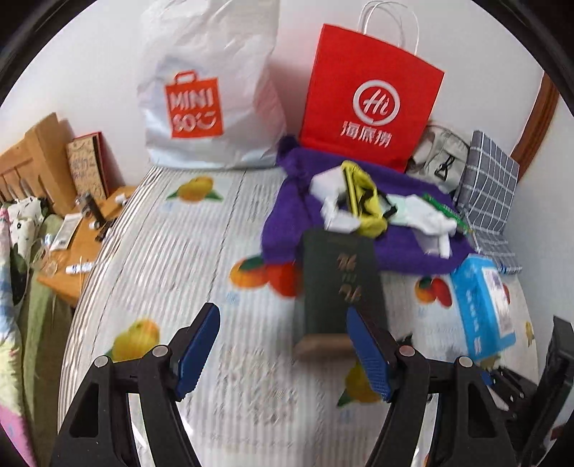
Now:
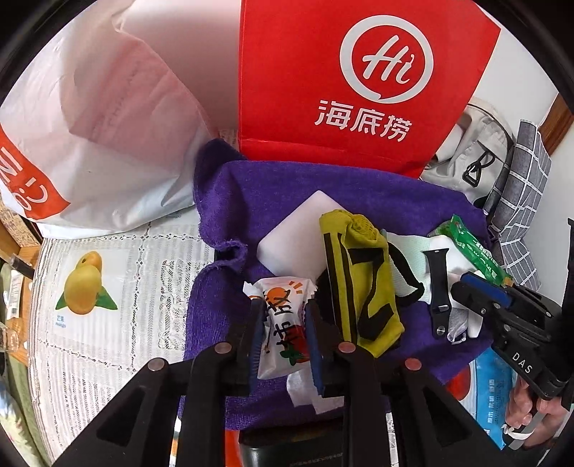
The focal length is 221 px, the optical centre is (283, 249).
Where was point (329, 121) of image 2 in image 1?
[347, 133]
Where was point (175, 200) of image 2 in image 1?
[267, 157]
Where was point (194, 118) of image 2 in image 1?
[282, 121]
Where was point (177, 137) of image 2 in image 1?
[275, 127]
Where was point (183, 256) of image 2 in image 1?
[267, 185]
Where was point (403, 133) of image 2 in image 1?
[387, 142]
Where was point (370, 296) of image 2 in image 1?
[365, 197]
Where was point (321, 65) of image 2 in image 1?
[345, 104]
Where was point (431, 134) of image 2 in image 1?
[405, 142]
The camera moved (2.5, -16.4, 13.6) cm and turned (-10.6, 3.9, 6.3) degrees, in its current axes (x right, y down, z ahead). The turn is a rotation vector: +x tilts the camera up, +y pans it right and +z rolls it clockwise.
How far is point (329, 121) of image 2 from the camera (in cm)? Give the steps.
In image 1: (347, 133)
Lens distortion: too large to triangulate
Estimated depth ~ 16.8 cm
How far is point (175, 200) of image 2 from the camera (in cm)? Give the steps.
In image 1: (267, 157)
Lens distortion: too large to triangulate
Estimated depth ~ 17.5 cm
